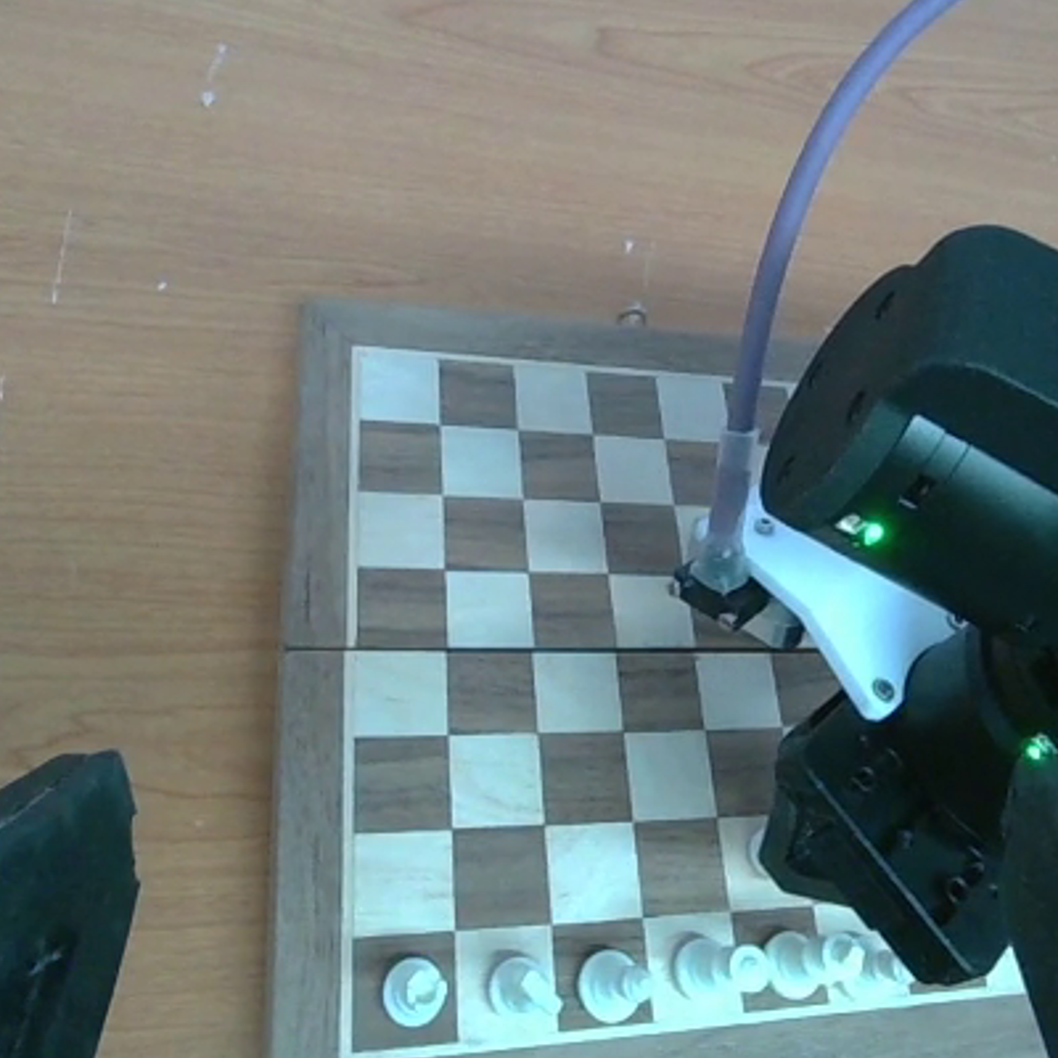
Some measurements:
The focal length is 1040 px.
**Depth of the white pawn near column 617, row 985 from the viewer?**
12.3 in

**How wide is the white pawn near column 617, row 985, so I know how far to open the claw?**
0.8 in

